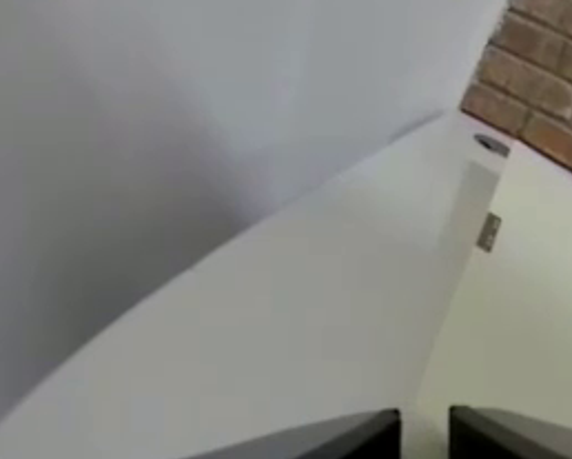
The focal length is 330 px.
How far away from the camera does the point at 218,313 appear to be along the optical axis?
0.161m

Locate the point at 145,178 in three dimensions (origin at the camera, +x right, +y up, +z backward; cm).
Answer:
(-8.0, 2.8, -19.8)

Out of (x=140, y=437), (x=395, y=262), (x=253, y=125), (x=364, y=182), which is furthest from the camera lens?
(x=364, y=182)

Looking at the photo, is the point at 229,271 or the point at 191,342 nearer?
the point at 191,342

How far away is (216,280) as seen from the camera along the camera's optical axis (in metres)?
0.175

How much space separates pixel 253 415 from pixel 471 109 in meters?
0.534

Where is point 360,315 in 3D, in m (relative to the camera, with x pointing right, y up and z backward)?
(0.036, -0.045, -0.166)

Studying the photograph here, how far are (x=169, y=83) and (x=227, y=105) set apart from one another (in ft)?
0.135

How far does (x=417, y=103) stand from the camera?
1.259 feet

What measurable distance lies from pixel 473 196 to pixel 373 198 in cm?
10.7

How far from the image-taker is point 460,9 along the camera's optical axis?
1.030ft

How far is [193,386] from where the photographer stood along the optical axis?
0.440ft

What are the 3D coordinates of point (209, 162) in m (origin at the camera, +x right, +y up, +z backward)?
(-0.049, 0.042, -0.224)

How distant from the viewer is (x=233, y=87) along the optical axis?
0.675 feet

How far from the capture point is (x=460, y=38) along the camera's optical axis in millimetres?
354

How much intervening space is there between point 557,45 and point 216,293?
53.4 centimetres

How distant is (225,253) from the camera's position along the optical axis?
0.619 feet

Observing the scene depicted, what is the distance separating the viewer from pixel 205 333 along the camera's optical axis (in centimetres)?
15.2

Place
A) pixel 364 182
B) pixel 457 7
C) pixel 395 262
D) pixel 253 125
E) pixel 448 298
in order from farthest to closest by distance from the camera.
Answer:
pixel 457 7 → pixel 364 182 → pixel 253 125 → pixel 395 262 → pixel 448 298

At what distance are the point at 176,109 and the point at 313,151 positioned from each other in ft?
0.446

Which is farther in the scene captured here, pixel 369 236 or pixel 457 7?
pixel 457 7

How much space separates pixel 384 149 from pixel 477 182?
102 millimetres

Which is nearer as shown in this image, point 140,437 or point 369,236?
point 140,437
